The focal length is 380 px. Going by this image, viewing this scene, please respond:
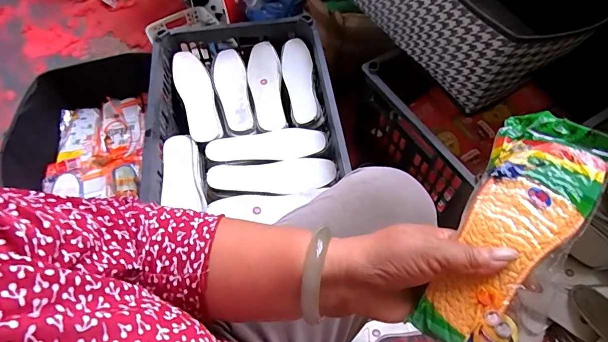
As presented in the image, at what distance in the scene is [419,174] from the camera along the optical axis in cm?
79.5

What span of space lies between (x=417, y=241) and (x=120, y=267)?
209mm

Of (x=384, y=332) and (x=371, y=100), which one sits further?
(x=371, y=100)

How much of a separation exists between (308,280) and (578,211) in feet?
0.655

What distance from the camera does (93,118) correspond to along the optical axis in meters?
0.984

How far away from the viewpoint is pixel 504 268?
0.893 ft

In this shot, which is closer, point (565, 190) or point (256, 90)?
point (565, 190)

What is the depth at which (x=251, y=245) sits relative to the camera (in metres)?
0.297

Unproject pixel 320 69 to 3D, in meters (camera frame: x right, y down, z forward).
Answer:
(0.033, -0.204, 0.773)

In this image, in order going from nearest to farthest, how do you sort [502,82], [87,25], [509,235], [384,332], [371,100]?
[509,235], [502,82], [384,332], [371,100], [87,25]

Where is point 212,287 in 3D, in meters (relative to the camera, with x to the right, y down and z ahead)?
(-0.070, 0.089, 0.295)

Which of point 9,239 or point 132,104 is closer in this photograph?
point 9,239

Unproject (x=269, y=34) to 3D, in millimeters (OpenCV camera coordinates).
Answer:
(-78, -303, 856)

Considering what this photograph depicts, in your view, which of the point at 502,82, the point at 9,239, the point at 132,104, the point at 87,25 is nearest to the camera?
the point at 9,239

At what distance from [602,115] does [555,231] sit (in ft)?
1.951

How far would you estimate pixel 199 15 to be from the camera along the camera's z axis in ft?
3.745

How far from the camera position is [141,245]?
30.1 centimetres

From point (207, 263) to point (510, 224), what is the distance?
228 millimetres

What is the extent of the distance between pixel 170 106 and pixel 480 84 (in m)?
0.605

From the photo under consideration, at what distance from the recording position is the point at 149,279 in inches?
11.62

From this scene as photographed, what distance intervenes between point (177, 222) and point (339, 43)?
694mm

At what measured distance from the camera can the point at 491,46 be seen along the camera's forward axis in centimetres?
58.5

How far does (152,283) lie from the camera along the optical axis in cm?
29.5
